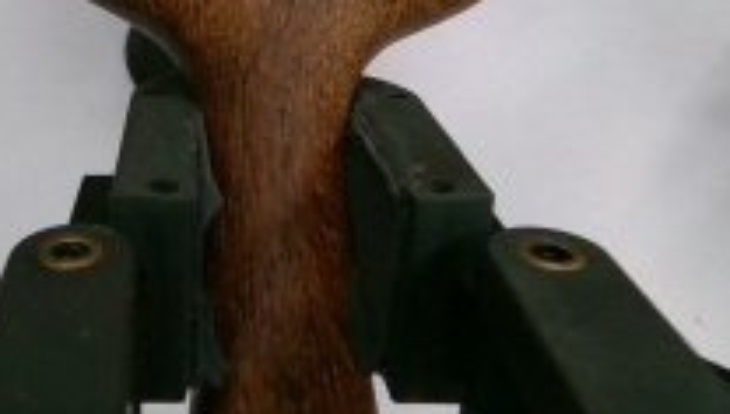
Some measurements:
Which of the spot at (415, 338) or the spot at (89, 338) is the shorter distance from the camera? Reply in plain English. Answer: In the comparison between the spot at (415, 338) and the spot at (89, 338), the closer to the camera is the spot at (89, 338).
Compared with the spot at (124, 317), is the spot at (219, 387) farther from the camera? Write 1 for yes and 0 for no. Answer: 1
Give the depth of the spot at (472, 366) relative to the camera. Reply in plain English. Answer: The spot at (472, 366) sits 8.4 centimetres from the camera.
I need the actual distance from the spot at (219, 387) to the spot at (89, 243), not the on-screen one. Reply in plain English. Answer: The spot at (219, 387) and the spot at (89, 243) are 2.7 centimetres apart.
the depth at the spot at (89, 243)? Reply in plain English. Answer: The estimated depth of the spot at (89, 243) from the camera is 7.2 centimetres.
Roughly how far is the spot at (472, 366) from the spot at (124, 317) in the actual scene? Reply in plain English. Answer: Straight-line distance, the spot at (472, 366) to the spot at (124, 317): 3.8 centimetres.
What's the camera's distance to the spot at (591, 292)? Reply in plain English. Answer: The z-distance from the camera to the spot at (591, 292) is 7.4 centimetres.
